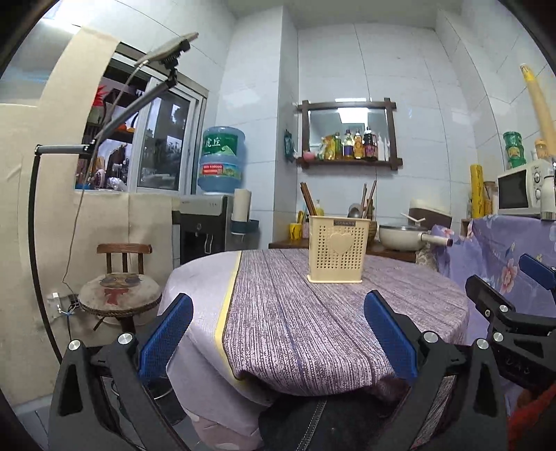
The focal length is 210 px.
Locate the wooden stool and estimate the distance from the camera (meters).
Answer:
(120,281), 0.615 meters

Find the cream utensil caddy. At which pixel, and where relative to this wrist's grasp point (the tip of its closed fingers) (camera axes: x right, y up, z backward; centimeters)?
(338, 248), offset (13.6, 0.0, -34.0)

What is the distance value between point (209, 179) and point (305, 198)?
777mm

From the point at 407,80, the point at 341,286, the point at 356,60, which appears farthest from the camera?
the point at 356,60

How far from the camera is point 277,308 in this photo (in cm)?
33.9

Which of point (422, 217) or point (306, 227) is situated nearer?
point (422, 217)

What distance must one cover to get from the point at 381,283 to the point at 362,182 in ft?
3.617

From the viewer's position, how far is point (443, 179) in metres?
1.161

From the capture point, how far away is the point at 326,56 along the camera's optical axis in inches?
54.67

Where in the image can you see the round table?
[400,308]

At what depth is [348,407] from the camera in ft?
0.576

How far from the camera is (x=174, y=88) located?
0.982 meters

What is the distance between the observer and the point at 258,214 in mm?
1275

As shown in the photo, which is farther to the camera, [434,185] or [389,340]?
[434,185]

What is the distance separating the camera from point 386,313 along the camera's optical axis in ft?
0.287

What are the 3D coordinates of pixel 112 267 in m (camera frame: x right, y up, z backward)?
(-0.725, -0.150, -0.715)

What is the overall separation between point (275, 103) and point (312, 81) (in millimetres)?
621

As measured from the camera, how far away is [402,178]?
1290 mm

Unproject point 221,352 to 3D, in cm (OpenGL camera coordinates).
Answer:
(-6.9, -14.3, -22.1)

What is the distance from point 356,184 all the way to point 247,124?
0.857 meters
